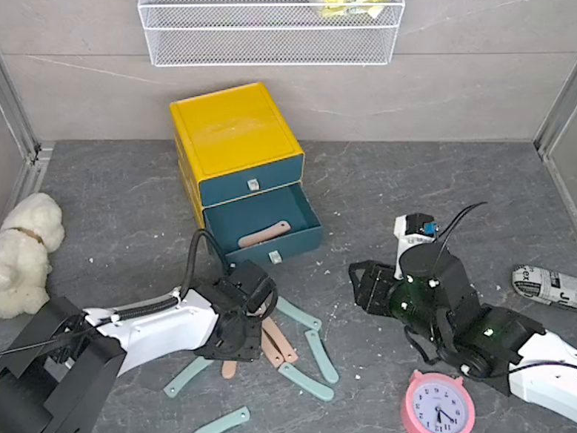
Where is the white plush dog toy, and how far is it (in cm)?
(5, 278), 86.9 cm
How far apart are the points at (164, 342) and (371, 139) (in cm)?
81.3
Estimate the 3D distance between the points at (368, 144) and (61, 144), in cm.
70.8
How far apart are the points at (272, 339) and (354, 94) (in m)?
0.560
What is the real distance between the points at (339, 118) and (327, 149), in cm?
7.5
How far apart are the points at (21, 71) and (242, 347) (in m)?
0.740
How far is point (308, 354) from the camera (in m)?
0.916
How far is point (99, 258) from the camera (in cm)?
104.3
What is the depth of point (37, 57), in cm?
109.6
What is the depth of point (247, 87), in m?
1.017
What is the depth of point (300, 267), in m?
1.021
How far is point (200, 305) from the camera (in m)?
0.637
